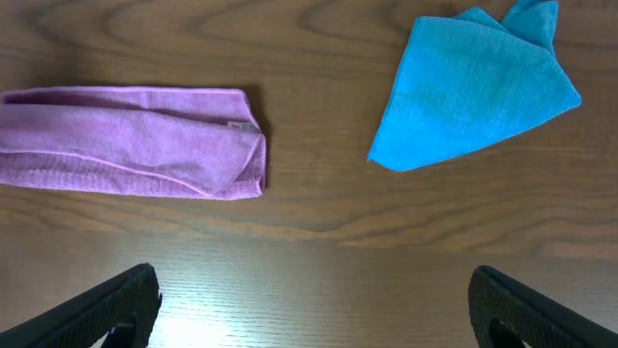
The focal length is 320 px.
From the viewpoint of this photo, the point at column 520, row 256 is 14.1 inches away.
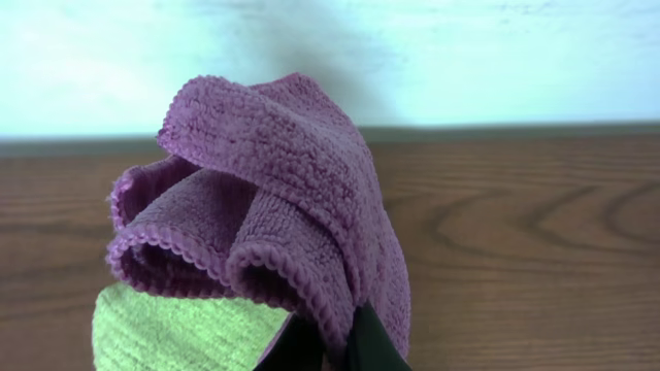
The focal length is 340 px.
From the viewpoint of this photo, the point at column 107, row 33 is 10.7 inches away.
